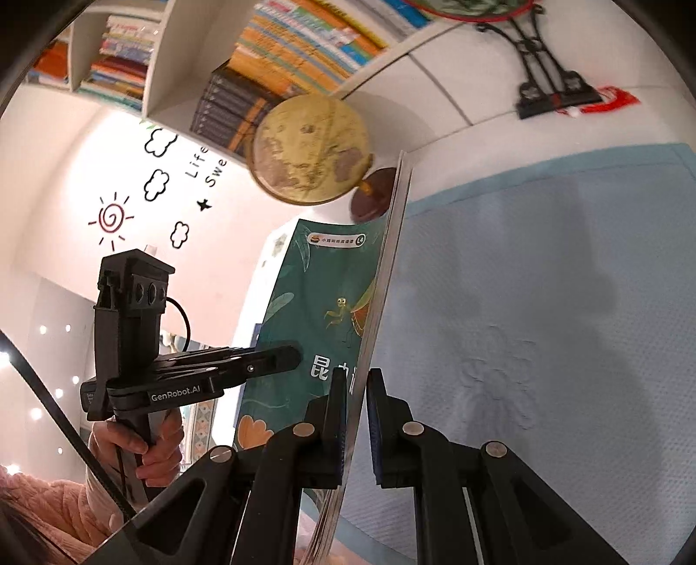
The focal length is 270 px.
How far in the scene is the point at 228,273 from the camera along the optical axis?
1560 millimetres

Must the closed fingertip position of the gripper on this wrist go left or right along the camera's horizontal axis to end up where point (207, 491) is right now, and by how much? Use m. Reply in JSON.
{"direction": "left", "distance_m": 0.035}

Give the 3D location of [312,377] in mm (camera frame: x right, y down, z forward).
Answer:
(-24, 44, 164)

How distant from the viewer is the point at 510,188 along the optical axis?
25.5 centimetres

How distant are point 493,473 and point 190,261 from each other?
1.73m

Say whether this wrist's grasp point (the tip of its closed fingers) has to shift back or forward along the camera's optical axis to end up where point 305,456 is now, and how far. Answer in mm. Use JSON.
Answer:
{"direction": "back", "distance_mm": 61}

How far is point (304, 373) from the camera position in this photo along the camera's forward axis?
169mm

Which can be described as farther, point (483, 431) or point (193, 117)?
point (193, 117)

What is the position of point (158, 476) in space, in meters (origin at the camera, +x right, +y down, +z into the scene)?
(-0.166, 0.147, 0.152)

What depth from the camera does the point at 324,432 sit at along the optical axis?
2.97 inches

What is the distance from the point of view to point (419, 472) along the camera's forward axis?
0.06 metres

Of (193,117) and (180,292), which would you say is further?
(180,292)

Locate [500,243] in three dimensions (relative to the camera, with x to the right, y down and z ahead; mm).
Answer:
(160, -68, 248)

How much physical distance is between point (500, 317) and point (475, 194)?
0.17m

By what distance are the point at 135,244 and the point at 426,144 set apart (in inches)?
62.92

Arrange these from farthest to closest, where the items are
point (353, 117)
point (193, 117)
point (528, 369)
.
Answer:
1. point (193, 117)
2. point (353, 117)
3. point (528, 369)

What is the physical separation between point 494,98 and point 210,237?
5.402 ft

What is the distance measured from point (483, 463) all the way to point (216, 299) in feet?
5.55

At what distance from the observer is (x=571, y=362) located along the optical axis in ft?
0.52

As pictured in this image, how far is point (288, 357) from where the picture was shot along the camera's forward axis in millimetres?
178

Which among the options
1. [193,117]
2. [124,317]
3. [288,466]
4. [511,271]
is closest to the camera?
[288,466]

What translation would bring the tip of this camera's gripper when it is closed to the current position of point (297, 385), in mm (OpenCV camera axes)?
(-36, 16, 41)

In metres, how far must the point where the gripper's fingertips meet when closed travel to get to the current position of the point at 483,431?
0.15

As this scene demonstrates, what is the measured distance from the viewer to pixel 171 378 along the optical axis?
0.449ft

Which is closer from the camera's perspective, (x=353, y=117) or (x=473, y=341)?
(x=473, y=341)

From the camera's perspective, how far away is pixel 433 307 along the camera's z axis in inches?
11.47

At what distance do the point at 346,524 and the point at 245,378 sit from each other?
0.25 metres
